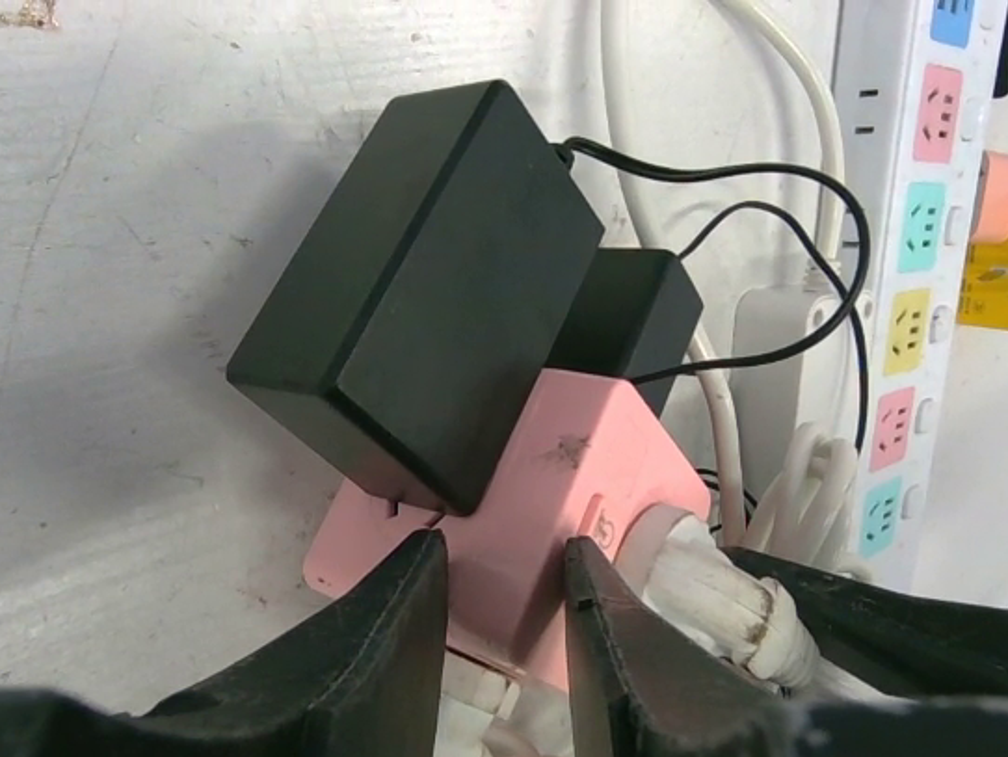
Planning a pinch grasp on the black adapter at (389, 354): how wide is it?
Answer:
Best guess: 0.051 meters.
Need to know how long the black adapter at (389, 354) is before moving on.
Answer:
around 0.074 meters
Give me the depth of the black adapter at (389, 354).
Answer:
Estimated at 0.135 meters.
